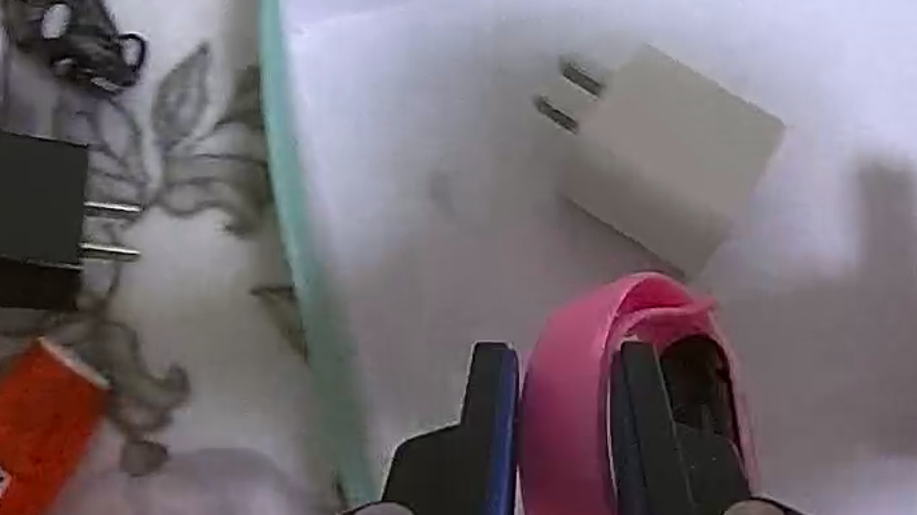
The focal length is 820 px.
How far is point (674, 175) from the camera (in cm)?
18.5
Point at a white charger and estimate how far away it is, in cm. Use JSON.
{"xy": [669, 164], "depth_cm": 18.6}
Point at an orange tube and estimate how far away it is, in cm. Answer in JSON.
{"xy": [31, 455], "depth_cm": 15.5}
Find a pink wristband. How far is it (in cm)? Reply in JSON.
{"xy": [625, 328], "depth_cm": 12.0}
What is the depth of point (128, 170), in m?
0.208
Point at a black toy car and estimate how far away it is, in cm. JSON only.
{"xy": [58, 16], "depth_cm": 19.0}
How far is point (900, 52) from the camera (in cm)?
23.9
